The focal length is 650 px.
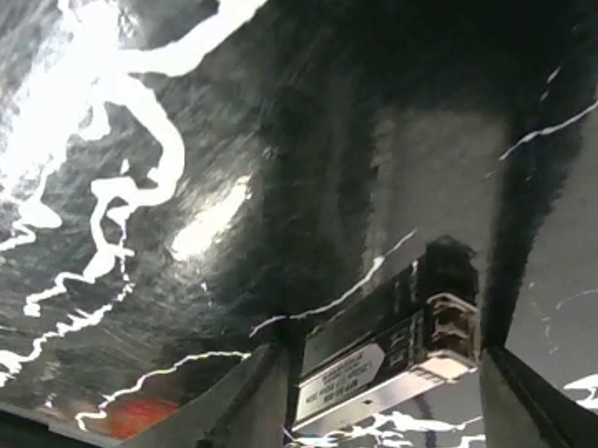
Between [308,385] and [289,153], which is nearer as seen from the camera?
[289,153]

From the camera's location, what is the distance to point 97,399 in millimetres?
192

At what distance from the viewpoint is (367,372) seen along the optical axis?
13.8cm

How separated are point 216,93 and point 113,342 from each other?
0.088 metres

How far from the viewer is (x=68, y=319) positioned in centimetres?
15.6

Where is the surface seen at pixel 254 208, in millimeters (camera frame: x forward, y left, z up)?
(115, 7, 3)

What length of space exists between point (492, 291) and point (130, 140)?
71 mm

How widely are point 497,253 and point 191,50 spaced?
0.202ft

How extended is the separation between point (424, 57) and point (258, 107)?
0.083 ft

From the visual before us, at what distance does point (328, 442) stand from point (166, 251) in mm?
99

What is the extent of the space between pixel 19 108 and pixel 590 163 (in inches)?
3.40

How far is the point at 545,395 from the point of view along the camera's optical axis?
0.336ft

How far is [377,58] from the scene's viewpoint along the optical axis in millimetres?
87

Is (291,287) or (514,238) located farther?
(291,287)

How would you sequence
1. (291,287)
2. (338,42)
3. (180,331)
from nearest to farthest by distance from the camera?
(338,42) < (291,287) < (180,331)

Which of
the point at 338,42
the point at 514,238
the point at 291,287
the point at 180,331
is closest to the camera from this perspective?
the point at 338,42

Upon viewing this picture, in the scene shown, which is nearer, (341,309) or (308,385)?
(341,309)

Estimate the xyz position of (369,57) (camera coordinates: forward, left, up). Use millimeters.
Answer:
(87, -9, 22)

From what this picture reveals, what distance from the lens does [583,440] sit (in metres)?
0.083

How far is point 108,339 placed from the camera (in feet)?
0.530

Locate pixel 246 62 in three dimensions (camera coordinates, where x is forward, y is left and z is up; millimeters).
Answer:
(91, 7, 22)

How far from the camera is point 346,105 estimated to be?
0.094 metres

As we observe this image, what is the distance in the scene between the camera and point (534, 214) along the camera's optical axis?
10.5 centimetres
